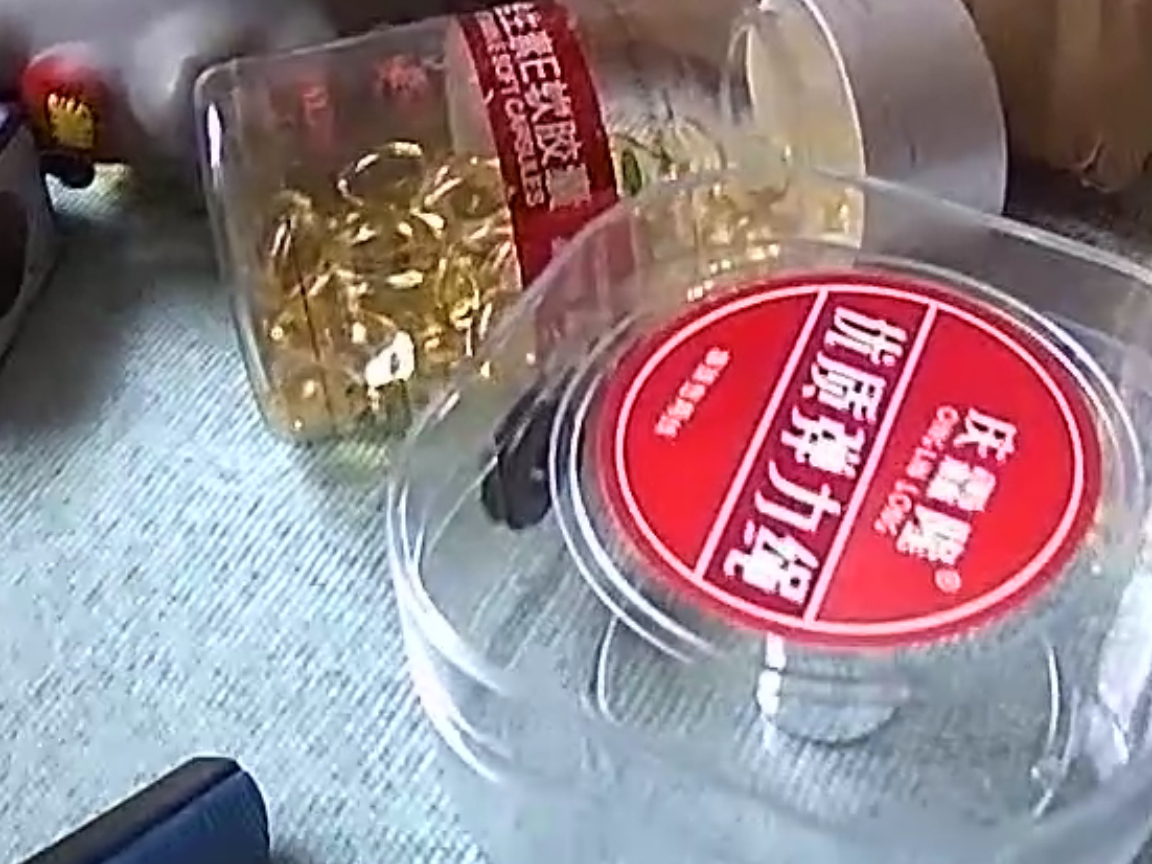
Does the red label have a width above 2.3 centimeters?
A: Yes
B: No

A: Yes

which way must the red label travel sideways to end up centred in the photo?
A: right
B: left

B: left

